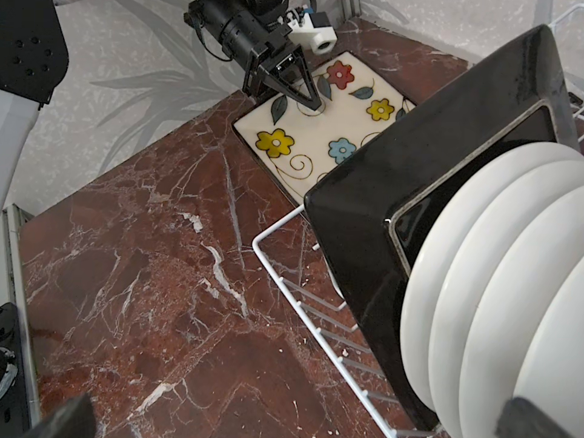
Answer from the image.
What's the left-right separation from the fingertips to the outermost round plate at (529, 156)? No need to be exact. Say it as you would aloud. Fifteen centimetres to the right.
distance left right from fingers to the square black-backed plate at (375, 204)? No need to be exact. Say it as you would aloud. Five centimetres to the right.
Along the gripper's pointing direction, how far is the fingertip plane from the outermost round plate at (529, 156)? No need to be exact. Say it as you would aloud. Seventeen centimetres.
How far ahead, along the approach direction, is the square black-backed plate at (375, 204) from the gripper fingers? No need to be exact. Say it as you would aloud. Fifteen centimetres.
